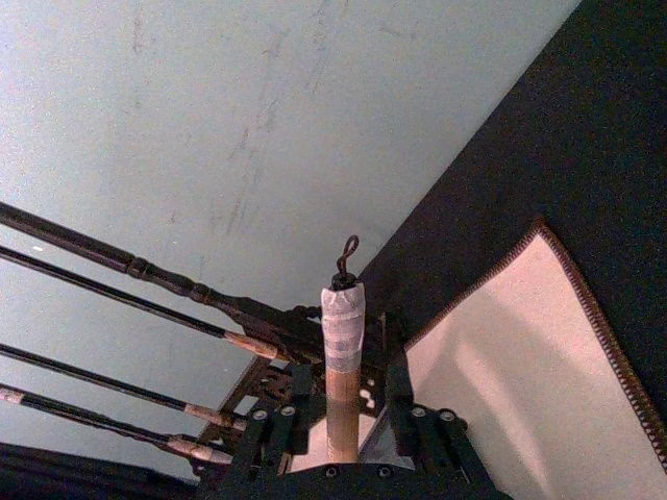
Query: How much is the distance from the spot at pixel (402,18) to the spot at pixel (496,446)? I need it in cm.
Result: 29.5
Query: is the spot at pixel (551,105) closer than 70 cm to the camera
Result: Yes.
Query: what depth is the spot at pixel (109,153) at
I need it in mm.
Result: 403
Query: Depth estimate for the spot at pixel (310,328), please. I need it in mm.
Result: 286
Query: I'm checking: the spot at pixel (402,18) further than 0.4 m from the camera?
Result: No.
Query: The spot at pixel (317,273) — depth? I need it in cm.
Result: 49.7
